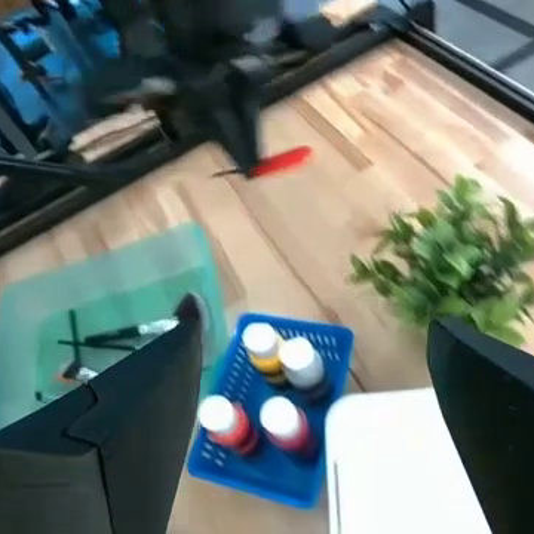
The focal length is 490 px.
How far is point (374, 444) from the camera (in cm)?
35.7
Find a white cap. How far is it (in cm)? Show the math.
Position in the image: (281, 423)
Edges: (281, 396), (281, 438)
Apparent size = 438 - 396 = 42 px
Real size: about 3.0 cm
Depth = focal length * real size / apparent size = 490 * 3.0 / 42 = 35.0 cm
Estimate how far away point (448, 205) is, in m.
0.370
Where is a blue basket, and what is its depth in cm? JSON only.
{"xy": [269, 475], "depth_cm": 43.3}
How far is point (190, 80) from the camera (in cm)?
32.5
